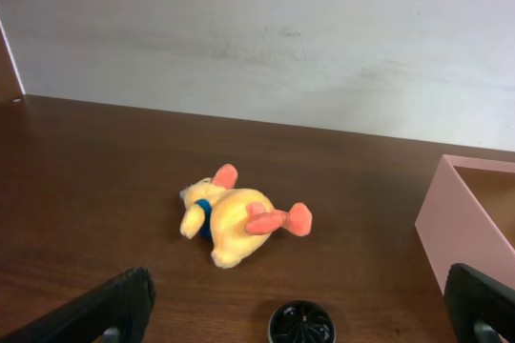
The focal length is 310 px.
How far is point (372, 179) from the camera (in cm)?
47.7
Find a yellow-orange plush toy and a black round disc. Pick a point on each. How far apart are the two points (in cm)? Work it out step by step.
Yellow-orange plush toy: pixel (234, 217), depth ~ 29.4 cm
Black round disc: pixel (301, 324), depth ~ 23.9 cm
Difference across the image ~ 9.8 cm
Depth difference = 29.4 - 23.9 = 5.5 cm
Total distance = sqrt(difference across the image**2 + depth difference**2) = sqrt(9.8**2 + 5.5**2) = 11.2 cm
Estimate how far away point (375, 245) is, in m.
0.354
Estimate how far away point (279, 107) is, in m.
0.606
